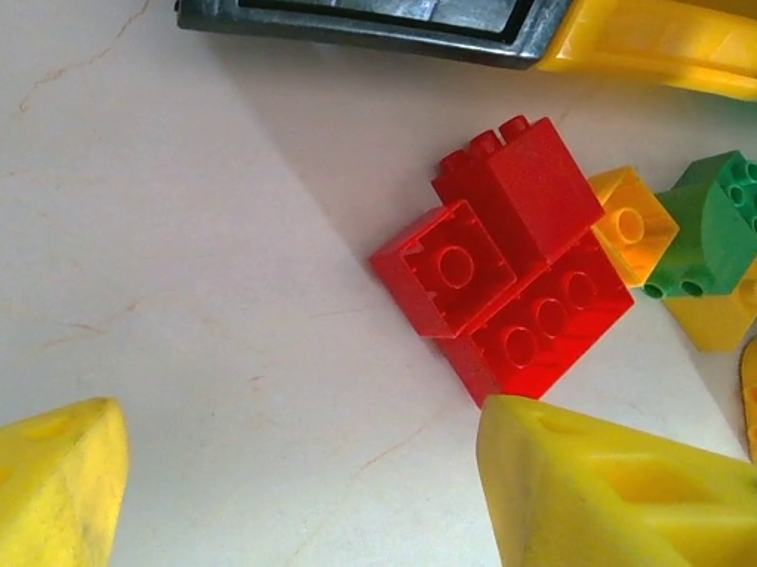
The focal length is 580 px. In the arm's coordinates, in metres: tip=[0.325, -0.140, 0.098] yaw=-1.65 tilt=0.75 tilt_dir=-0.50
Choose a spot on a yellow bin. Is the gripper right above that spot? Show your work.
Yellow bin: at (668, 8)
Spot straight below the gripper: (201, 392)
Gap right in the picture ≈ 0.147 m
Gap up in the picture ≈ 0.123 m
Picture right, in the arm's axes = (cos(yaw), sin(yaw)) = (cos(-1.65), sin(-1.65)) = (-0.079, -0.997)
Picture up, in the arm's axes = (-sin(yaw), cos(yaw)) = (0.997, -0.079)
Move = gap right × picture right + gap up × picture up = 0.147 × (-0.079, -0.997) + 0.123 × (0.997, -0.079) = (0.111, -0.156) m
Goal = tip + move = (0.325, -0.140) + (0.111, -0.156) = (0.436, -0.296) m
Length of the move = √(0.111² + (-0.156)²) = 0.191 m
Lined up (within 0.02 m)? 0.191 ≥ 0.02, so no
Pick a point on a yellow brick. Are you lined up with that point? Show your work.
Yellow brick: at (636, 230)
Spot straight below the gripper: (201, 392)
Gap right in the picture ≈ 0.152 m
Gap up in the picture ≈ 0.052 m
Picture right, in the arm's axes = (cos(yaw), sin(yaw)) = (cos(-1.65), sin(-1.65)) = (-0.079, -0.997)
Picture up, in the arm's axes = (-sin(yaw), cos(yaw)) = (0.997, -0.079)
Move = gap right × picture right + gap up × picture up = 0.152 × (-0.079, -0.997) + 0.052 × (0.997, -0.079) = (0.040, -0.156) m
Goal = tip + move = (0.325, -0.140) + (0.040, -0.156) = (0.365, -0.296) m
Length of the move = √(0.040² + (-0.156)²) = 0.161 m
Lined up (within 0.02 m)? 0.161 ≥ 0.02, so no
